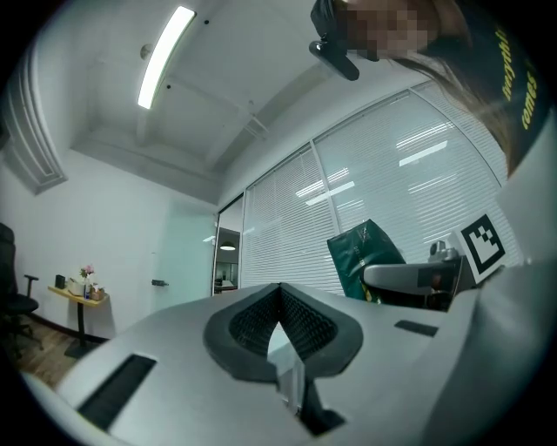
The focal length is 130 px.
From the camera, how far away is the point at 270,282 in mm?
1072

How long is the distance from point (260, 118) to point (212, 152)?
46.62 inches

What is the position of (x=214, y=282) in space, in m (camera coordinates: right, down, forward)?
(-1.062, 1.022, 1.931)

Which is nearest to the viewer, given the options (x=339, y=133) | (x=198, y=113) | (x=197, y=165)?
(x=339, y=133)

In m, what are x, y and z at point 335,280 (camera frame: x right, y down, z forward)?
(0.343, 0.357, 0.718)

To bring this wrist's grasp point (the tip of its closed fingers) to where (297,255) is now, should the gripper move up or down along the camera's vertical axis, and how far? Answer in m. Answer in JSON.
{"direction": "down", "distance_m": 0.210}

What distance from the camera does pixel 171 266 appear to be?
156.5 cm

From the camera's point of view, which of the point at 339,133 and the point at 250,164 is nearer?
the point at 339,133

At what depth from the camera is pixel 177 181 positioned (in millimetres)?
2096

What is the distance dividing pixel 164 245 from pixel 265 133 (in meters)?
2.419

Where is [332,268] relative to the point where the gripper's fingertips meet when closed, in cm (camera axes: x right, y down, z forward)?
(32.6, 24.1, 63.8)

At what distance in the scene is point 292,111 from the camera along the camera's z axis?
1.626m

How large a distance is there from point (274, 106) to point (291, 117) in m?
0.446

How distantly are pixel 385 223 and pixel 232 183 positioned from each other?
2282 millimetres

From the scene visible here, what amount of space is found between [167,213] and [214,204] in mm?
934

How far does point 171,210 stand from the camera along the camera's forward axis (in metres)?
1.796

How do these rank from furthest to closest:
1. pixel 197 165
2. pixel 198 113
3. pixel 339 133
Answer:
pixel 197 165
pixel 198 113
pixel 339 133

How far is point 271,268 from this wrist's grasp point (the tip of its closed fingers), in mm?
1075

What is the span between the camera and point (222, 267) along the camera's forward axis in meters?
3.806

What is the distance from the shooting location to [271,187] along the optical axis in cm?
146.7

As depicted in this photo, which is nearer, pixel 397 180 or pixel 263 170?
pixel 397 180

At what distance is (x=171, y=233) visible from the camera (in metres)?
1.708

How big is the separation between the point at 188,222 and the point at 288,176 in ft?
5.910

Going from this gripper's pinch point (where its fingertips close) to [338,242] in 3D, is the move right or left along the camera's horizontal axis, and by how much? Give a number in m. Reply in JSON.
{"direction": "right", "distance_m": 0.092}

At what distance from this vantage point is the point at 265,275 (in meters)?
1.134

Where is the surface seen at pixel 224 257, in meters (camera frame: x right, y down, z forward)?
(-1.791, 1.196, 4.044)

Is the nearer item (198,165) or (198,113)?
(198,113)
